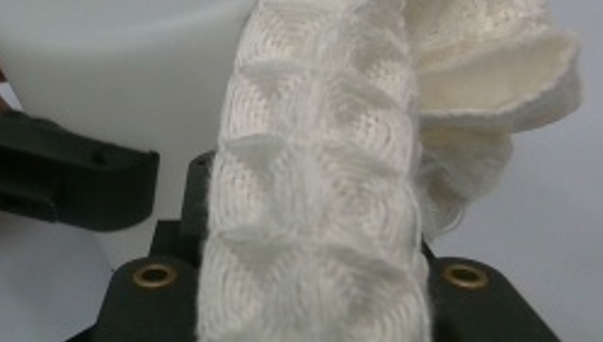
folded white waffle-weave cloth (x, y): x=330, y=238
the surface at x=473, y=238 depth value (centimeters): 20
